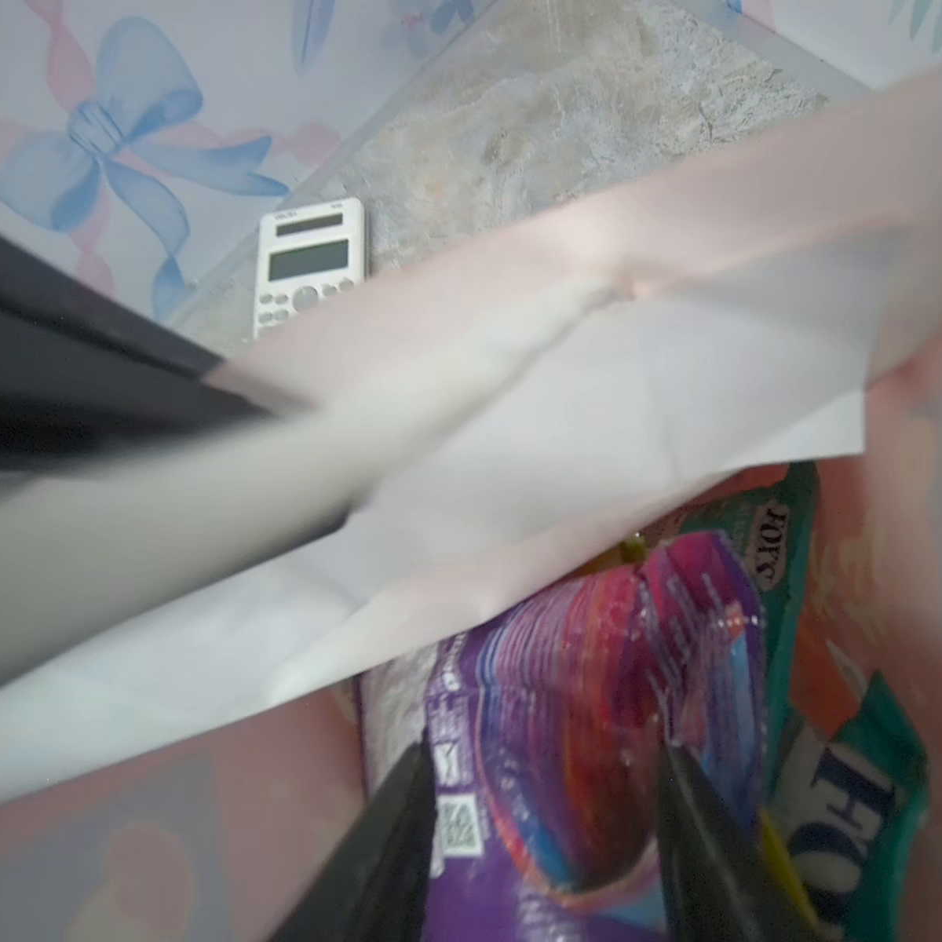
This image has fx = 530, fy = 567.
Query: If the teal packet @ (x=844, y=799) got shoved away from the crinkly purple snack packet @ (x=567, y=652), would it move to the right from the camera's view?
Result: yes
Query: Going by the picture, should the teal packet @ (x=844, y=799) be shifted right or left to make it less off-centre?
Result: left
